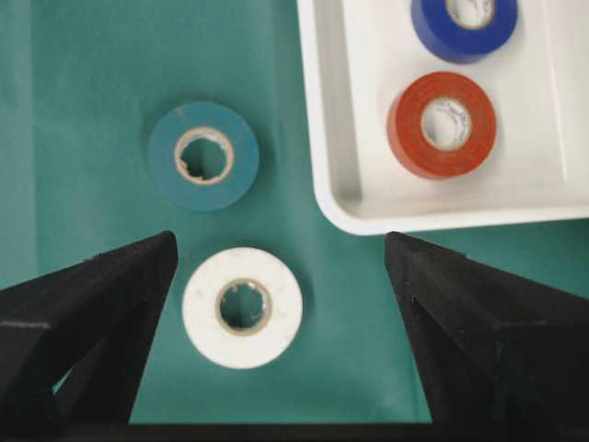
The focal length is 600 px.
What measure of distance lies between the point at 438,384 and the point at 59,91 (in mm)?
333

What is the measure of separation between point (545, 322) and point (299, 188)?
1.039 ft

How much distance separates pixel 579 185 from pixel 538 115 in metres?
0.059

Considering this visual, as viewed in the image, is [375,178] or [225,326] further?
[375,178]

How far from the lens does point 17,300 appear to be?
0.100 m

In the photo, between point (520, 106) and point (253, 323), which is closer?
point (253, 323)

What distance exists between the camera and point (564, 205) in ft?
1.295

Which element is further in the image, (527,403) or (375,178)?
(375,178)

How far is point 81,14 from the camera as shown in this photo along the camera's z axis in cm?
38.7

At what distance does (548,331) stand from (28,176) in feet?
1.159

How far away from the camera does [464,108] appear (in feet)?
1.343

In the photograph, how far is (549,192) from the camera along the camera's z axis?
0.433m

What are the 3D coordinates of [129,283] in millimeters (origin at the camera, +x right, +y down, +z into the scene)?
(-34, 11, 127)

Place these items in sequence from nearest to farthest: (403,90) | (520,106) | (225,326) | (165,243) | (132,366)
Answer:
(132,366)
(165,243)
(225,326)
(403,90)
(520,106)

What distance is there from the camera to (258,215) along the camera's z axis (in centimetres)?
39.4

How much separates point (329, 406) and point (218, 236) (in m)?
0.132

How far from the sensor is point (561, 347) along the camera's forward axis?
0.267 ft

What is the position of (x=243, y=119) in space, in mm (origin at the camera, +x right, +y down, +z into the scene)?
(-30, -72, 385)

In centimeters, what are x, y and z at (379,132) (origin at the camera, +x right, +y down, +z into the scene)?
(6.2, -6.8, 41.6)

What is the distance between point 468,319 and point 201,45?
13.29 inches

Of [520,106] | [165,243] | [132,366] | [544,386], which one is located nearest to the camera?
[544,386]

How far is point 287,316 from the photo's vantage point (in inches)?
14.87

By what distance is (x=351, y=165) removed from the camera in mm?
410
